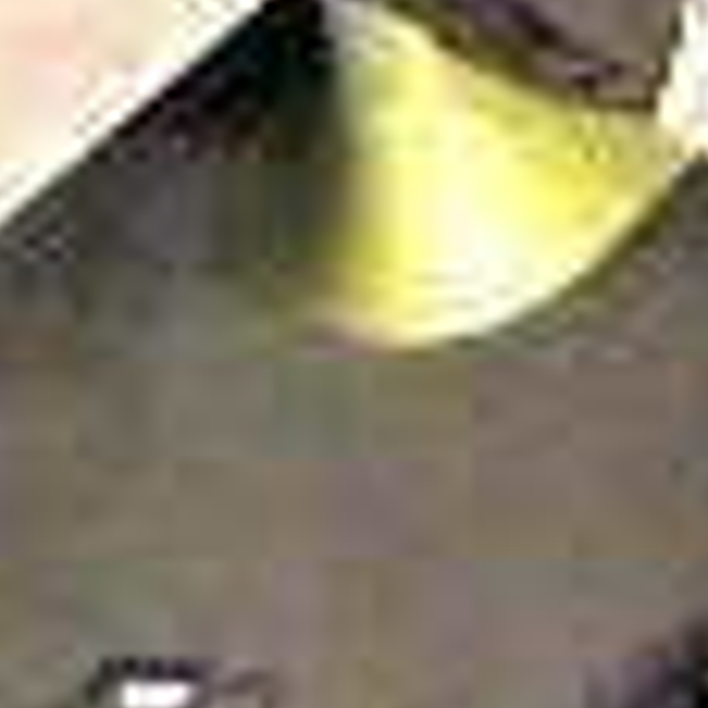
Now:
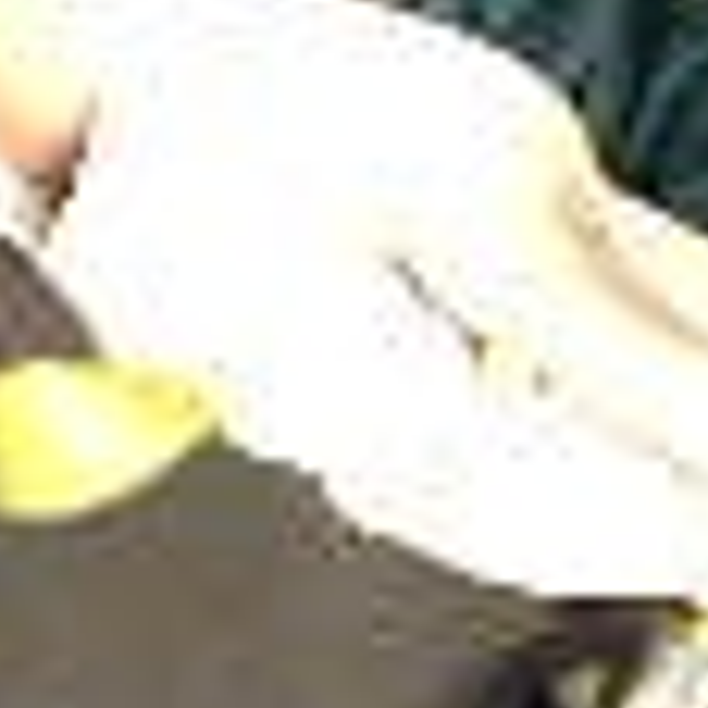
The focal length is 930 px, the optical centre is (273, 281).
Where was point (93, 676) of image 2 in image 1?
[318, 622]
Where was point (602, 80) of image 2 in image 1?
out of view
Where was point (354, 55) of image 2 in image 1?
out of view
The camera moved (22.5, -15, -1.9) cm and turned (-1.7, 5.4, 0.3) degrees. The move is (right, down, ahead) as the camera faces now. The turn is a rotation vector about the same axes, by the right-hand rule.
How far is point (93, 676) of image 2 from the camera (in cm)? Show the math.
In image 1: (318, 622)
Lens distortion: too large to triangulate
Depth ~ 138.7 cm
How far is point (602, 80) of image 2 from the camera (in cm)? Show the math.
In image 1: out of view, so can't triangulate
Depth ~ 42.5 cm
